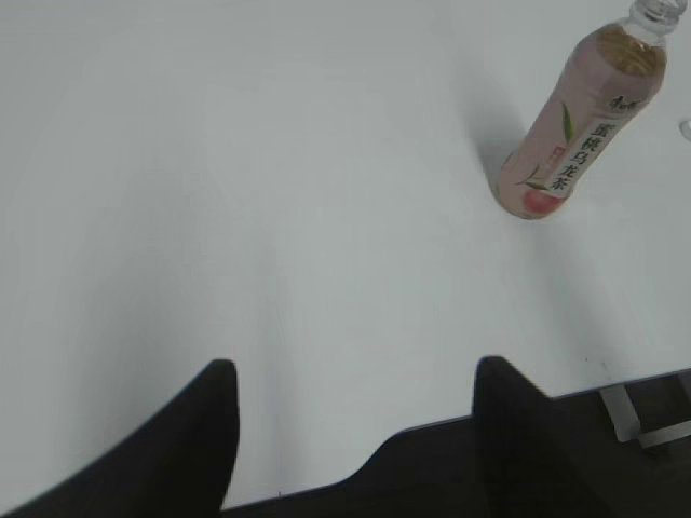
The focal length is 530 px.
Depth comparison between point column 522, row 85 and point column 174, row 210: which is farther?
Answer: Point column 522, row 85.
Depth comparison between point column 382, row 217 and point column 58, row 292: which is farther?
Answer: Point column 382, row 217.
So how far away from us is point column 547, row 135 in this picture?
Answer: 409 mm.
Give the 3D distance separating point column 134, row 332 and point column 174, row 210.
Answer: 109 mm.
how far away is point column 134, row 332 from the camera in this shot
Answer: 396 mm.
How far is point column 343, row 447 from where the picture was taken?
Answer: 371 mm.
How far is it from point column 382, row 217 over to point column 343, row 447?
Answer: 195 mm.
